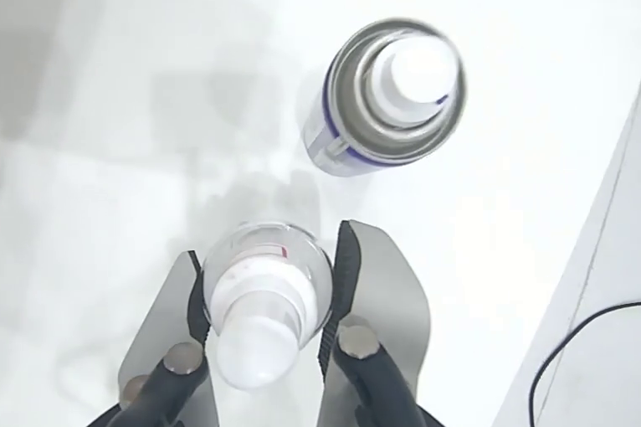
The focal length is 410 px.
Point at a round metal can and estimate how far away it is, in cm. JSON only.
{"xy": [392, 102], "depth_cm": 10.9}
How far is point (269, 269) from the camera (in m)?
0.095
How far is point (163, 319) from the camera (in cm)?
10.0
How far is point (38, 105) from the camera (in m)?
0.212
